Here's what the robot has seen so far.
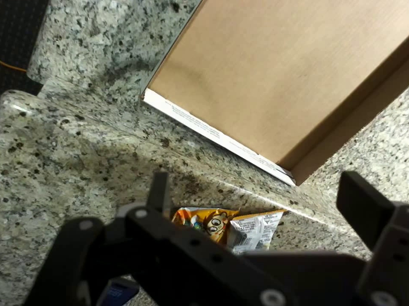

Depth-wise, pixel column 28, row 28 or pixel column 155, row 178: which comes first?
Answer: pixel column 155, row 178
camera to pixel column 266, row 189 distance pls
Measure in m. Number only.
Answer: 0.484
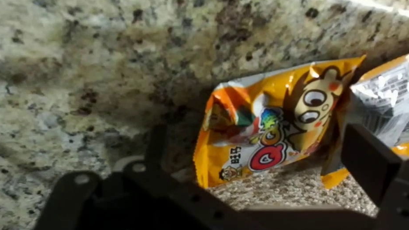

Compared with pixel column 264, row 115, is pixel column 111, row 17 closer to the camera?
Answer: Yes
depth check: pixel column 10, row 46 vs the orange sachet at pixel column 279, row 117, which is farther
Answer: orange sachet at pixel column 279, row 117
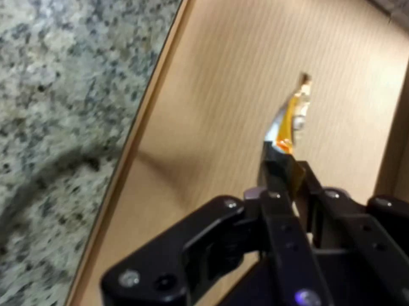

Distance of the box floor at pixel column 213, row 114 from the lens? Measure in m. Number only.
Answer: 0.295
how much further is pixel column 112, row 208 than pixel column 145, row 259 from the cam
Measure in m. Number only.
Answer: 0.176
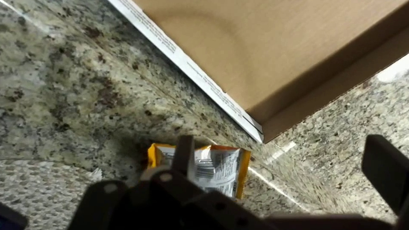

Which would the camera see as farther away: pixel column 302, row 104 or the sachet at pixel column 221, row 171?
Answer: pixel column 302, row 104
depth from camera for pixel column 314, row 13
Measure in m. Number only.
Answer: 0.381
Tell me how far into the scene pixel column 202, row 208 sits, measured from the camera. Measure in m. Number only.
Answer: 0.090
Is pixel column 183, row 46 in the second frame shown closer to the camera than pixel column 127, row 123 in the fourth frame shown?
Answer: Yes
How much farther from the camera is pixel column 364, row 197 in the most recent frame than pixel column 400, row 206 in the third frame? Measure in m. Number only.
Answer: 0.470
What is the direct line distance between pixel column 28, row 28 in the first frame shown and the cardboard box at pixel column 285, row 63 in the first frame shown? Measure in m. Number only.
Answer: 1.099
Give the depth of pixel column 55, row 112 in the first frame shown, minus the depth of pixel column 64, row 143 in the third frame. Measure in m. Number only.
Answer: 0.086
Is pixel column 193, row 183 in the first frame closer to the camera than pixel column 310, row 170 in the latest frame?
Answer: Yes
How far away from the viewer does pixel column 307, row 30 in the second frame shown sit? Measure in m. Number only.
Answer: 0.167
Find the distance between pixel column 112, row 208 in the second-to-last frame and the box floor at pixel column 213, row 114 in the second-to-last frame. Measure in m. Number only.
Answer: 0.121
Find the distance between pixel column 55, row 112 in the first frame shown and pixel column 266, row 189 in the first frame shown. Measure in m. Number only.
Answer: 0.313
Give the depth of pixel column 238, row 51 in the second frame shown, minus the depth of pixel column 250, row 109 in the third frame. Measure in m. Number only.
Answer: -0.143
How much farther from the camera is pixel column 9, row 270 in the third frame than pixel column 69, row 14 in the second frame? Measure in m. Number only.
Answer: 0.116
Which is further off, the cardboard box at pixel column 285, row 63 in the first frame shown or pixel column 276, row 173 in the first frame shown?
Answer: pixel column 276, row 173 in the first frame shown
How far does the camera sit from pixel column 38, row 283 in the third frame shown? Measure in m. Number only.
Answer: 0.253
